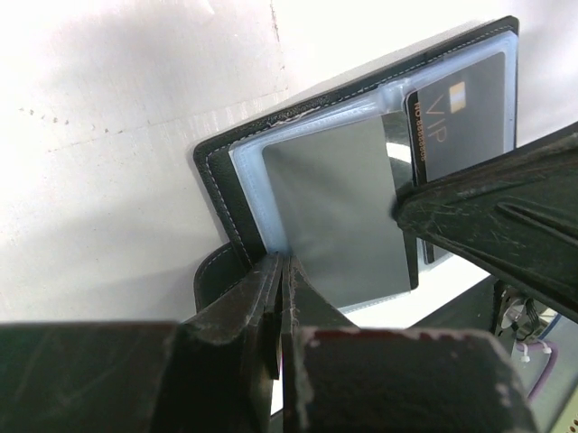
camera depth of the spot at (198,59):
0.110 meters
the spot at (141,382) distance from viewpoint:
0.030 meters
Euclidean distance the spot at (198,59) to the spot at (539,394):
0.574 meters
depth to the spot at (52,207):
0.107 meters
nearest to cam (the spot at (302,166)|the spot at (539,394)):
the spot at (302,166)
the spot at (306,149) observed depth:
0.132 meters
